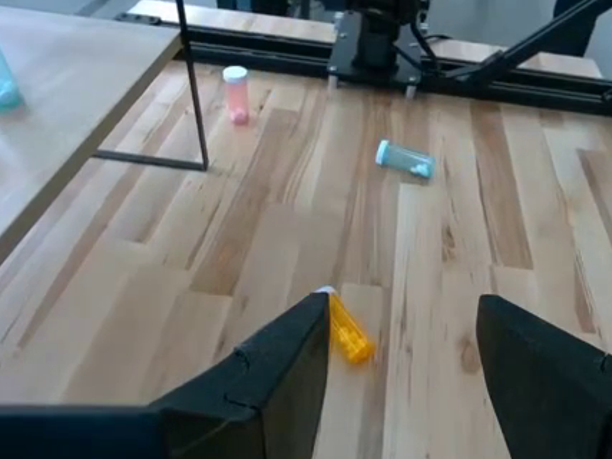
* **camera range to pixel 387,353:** 13.8 inches
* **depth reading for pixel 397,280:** 15.7 inches
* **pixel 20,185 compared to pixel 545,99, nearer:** pixel 20,185
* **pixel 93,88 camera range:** 13.2 inches
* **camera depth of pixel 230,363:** 2.8 inches
